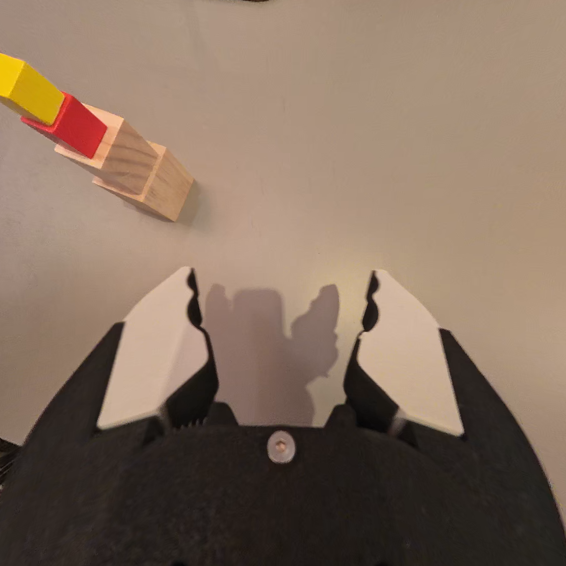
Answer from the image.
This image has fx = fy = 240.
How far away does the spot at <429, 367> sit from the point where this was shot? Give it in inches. 2.8 inches
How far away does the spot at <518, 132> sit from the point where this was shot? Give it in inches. 8.6 inches
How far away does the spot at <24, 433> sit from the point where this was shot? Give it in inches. 9.6 inches
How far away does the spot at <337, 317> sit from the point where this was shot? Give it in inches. 8.7 inches
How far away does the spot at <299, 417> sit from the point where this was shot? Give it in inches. 8.6 inches
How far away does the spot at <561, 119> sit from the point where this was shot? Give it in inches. 8.5 inches
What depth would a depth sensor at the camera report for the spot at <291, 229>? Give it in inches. 9.2 inches
